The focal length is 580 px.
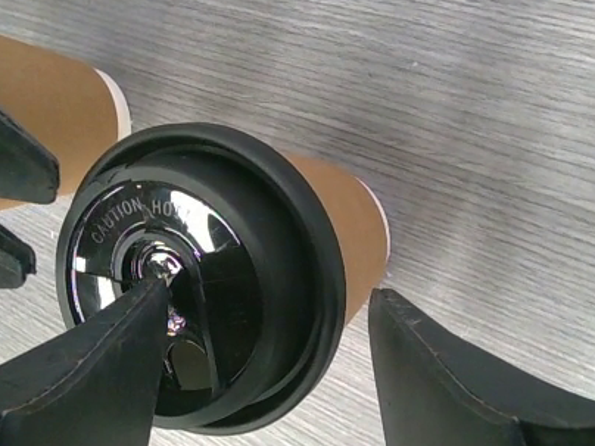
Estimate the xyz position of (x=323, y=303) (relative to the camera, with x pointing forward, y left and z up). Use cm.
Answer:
(14.2, -0.6, -2.0)

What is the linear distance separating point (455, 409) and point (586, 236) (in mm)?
146

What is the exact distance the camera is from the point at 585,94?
0.20m

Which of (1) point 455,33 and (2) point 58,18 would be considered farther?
(2) point 58,18

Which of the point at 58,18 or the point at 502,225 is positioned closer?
the point at 502,225

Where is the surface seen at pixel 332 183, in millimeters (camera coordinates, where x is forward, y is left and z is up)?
(192, -11, 13)

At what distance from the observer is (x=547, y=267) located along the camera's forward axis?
20.8 centimetres

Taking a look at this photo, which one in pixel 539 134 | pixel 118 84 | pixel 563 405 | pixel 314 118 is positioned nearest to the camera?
pixel 563 405

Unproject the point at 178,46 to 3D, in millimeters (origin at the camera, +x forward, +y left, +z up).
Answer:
(265, 55, 82)

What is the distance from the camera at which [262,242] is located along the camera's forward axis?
0.14 m

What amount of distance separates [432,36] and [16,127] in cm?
14.7

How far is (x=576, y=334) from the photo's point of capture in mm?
206

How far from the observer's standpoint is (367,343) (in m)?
0.24

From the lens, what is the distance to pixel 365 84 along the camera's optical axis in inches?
9.02

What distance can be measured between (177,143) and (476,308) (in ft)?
0.43

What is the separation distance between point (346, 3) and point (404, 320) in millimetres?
154

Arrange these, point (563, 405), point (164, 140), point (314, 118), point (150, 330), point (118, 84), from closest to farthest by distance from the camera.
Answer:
point (563, 405), point (150, 330), point (164, 140), point (314, 118), point (118, 84)

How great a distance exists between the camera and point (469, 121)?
8.41 inches

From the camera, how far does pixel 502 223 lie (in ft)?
0.70

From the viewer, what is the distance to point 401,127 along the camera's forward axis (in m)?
0.23

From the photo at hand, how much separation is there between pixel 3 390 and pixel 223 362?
7.0cm

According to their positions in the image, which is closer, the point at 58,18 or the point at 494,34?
the point at 494,34

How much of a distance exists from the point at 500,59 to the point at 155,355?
0.16 m
